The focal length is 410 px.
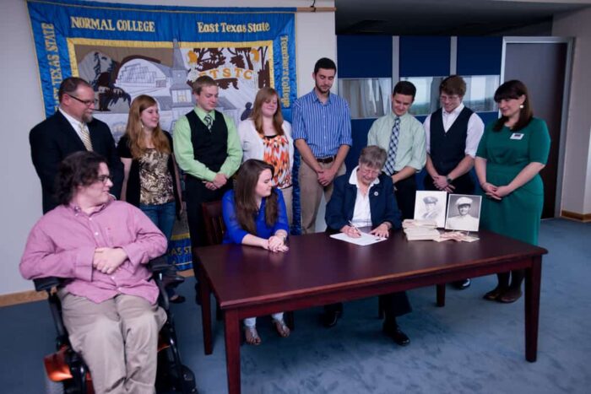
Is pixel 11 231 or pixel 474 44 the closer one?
pixel 11 231

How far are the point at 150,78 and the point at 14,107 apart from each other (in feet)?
3.40

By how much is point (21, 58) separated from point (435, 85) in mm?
4173

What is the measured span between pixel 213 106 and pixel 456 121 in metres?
1.88

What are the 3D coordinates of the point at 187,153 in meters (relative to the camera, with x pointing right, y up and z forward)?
(-0.77, 0.31, 2.97)

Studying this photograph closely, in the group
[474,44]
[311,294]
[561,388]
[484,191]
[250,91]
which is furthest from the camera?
[474,44]

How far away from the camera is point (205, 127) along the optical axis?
3006 millimetres

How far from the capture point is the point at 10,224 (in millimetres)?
3281

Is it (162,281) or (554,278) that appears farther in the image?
(554,278)

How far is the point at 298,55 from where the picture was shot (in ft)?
13.0

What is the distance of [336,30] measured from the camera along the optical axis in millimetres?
6574

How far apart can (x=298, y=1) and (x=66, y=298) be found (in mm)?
3237

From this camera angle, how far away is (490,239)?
233 centimetres

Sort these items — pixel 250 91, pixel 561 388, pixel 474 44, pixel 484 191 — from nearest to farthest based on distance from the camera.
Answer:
pixel 561 388, pixel 484 191, pixel 250 91, pixel 474 44

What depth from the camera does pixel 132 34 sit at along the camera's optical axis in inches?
134

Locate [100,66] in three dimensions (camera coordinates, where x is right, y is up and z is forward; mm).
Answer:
(-1575, 1059, 3355)

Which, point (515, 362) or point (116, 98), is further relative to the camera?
point (116, 98)

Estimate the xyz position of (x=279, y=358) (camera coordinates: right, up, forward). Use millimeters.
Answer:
(-93, -955, 2457)

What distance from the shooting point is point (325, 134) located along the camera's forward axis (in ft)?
11.1

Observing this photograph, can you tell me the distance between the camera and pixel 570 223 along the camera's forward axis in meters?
5.20

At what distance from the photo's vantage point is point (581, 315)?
2863 mm

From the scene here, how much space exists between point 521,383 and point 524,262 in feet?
2.07

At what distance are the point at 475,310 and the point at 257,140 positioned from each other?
203 cm
